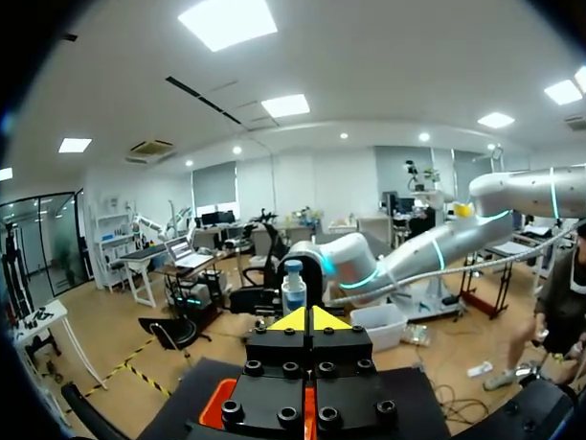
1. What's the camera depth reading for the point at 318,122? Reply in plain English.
The z-distance from the camera to the point at 318,122 is 3.25 m.
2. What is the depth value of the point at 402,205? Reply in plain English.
As far as I can tell, the point at 402,205 is 4.43 m from the camera.
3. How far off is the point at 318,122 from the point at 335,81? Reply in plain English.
The segment joining the point at 335,81 and the point at 318,122 has a length of 1.25 m.
